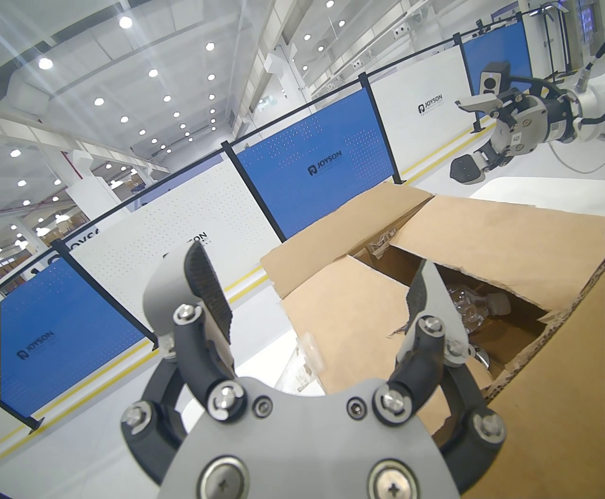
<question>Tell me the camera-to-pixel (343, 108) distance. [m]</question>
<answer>2.11m</answer>
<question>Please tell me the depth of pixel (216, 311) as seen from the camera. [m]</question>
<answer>0.10m</answer>
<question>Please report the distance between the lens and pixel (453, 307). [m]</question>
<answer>0.10m</answer>
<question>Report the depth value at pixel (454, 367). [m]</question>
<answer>0.08m</answer>
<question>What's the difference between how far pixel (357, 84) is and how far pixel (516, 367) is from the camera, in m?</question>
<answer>2.00m</answer>
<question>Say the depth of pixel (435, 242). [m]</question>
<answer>0.30m</answer>
